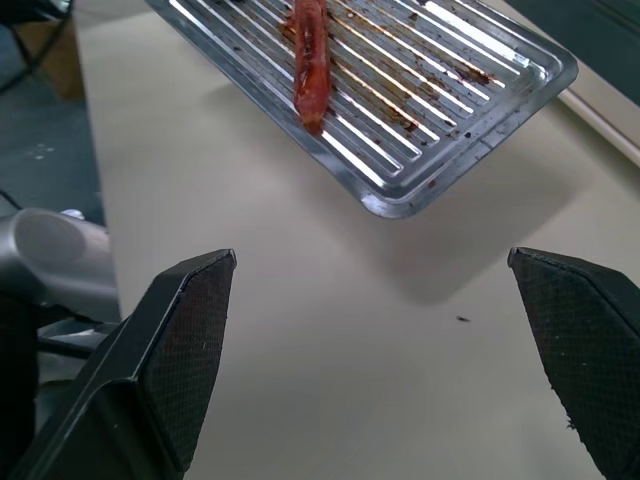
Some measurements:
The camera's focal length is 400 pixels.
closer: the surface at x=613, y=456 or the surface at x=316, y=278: The surface at x=613, y=456
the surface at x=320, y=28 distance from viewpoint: 0.246 metres
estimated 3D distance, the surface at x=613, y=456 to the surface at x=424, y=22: 0.257 metres
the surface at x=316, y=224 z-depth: 0.233 metres
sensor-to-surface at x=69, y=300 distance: 0.386 metres
